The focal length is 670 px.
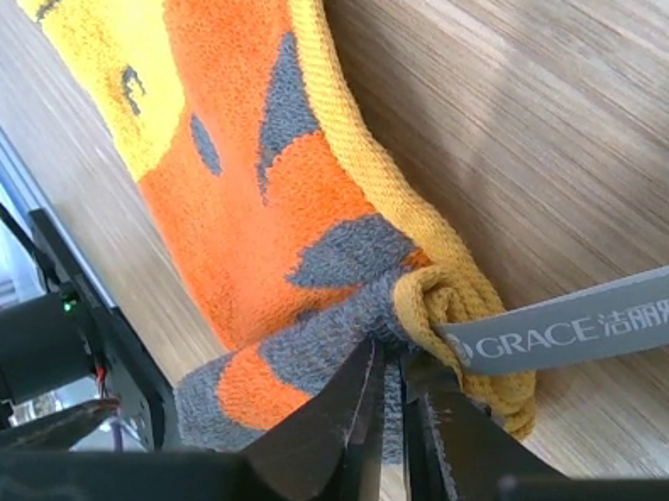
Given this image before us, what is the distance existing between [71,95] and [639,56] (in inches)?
12.48

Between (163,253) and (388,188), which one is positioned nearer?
(388,188)

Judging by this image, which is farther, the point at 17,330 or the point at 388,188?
the point at 17,330

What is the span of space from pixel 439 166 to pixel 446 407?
58 mm

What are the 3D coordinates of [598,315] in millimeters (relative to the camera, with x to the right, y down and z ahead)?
(45, 11, 107)

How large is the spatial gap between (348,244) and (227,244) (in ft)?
0.240

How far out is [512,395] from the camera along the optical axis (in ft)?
0.434

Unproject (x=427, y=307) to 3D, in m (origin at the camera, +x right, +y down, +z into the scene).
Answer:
(0.019, 0.012, 0.134)

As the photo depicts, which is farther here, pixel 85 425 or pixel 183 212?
pixel 183 212

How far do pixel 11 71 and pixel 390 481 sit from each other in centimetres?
38.3

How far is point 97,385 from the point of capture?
0.466m

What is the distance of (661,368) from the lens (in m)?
0.108

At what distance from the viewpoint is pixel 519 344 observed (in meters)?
0.121

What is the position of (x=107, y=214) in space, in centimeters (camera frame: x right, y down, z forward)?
(-12.2, -1.9, 37.4)

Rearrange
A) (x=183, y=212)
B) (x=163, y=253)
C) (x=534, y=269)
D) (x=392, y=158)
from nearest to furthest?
(x=534, y=269) < (x=392, y=158) < (x=183, y=212) < (x=163, y=253)

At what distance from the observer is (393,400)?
0.148 meters

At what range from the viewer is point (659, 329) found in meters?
0.101

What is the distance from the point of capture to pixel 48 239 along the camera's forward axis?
49.3 cm

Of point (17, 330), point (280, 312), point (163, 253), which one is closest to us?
point (280, 312)

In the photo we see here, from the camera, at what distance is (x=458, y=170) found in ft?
0.443

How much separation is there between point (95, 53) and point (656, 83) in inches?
8.03

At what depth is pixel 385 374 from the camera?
14.6 cm

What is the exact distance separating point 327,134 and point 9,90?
0.400 m
